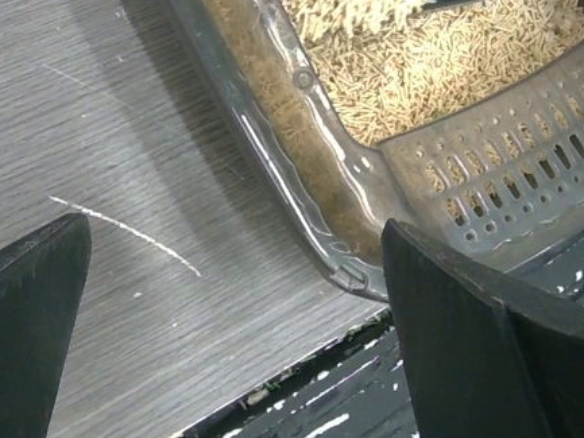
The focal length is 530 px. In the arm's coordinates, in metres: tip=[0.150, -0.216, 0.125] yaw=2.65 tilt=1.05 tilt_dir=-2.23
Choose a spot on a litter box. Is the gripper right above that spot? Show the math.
Litter box: pixel (579, 132)
Where the gripper would land: (172, 233)
Offset right in the picture ~ 0.166 m
Offset up in the picture ~ 0.046 m
Picture right, in the arm's axes = (cos(yaw), sin(yaw)) = (cos(2.65), sin(2.65)) = (-0.882, 0.472)
Picture up, in the arm's axes = (-sin(yaw), cos(yaw)) = (-0.472, -0.882)
Move = offset right * picture right + offset up * picture up = 0.166 * (-0.882, 0.472) + 0.046 * (-0.472, -0.882) = (-0.168, 0.038) m
New position = tip + move = (0.150, -0.216) + (-0.168, 0.038) = (-0.018, -0.178) m
Length of the move = sqrt((-0.168)**2 + 0.038**2) = 0.172 m
Lined up (within 0.02 m)? 0.172 >= 0.02, so no
